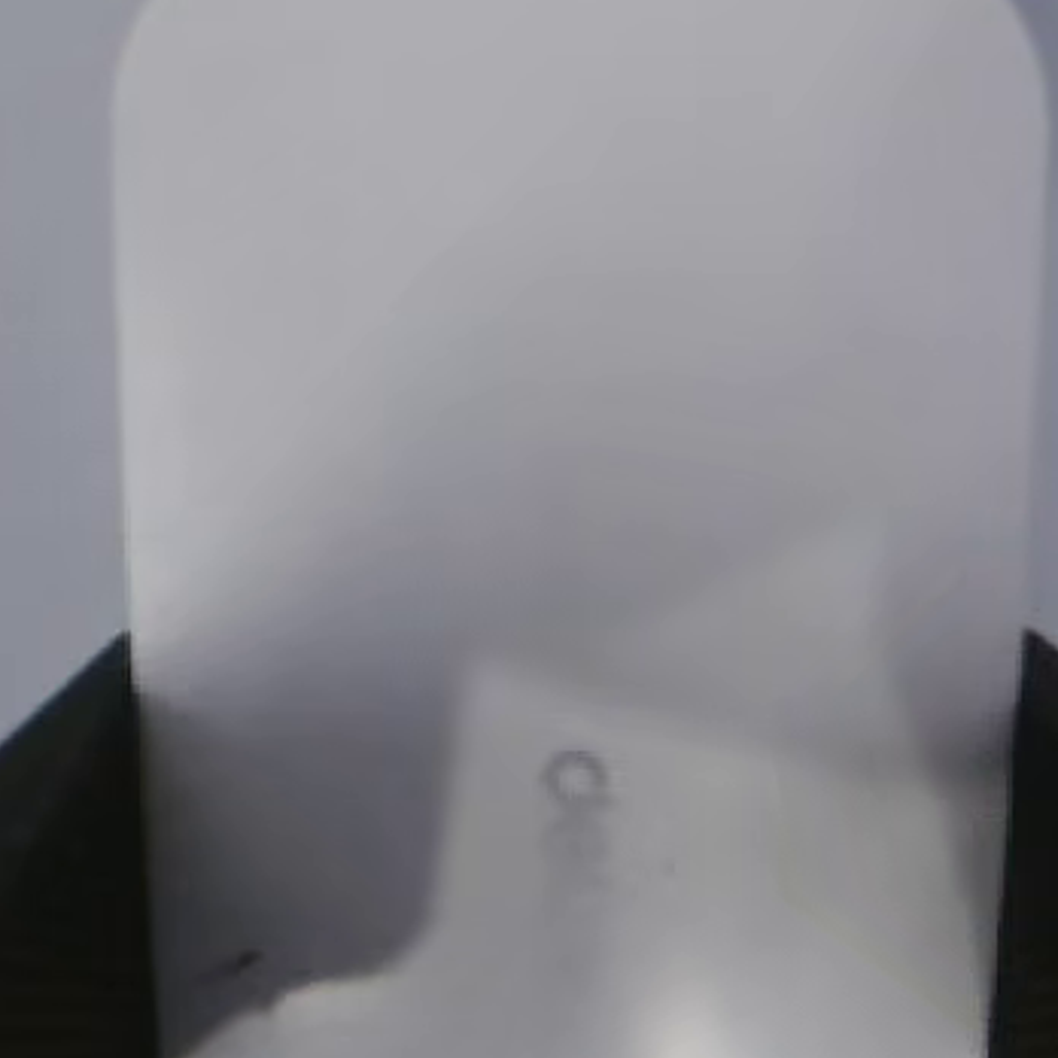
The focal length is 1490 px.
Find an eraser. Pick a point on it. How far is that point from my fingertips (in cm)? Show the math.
Where the fingertips would meet: pixel (570, 716), depth ≈ 12.1 cm
Eraser: pixel (579, 427), depth ≈ 9.7 cm
Ahead = object depth - fingertip depth = 9.7 - 12.1 = -2.4 cm
Right of the fingertips ≈ 0.1 cm
Down from the fingertips ≈ -2.4 cm
Total distance = sqrt(ahead^2 + right^2 + down^2) = sqrt((-2.4)^2 + 0.1^2 + (-2.4)^2) = 3.4 cm
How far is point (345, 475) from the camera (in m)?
0.097
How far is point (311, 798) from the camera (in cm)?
10.2
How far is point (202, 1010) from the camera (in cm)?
10.5
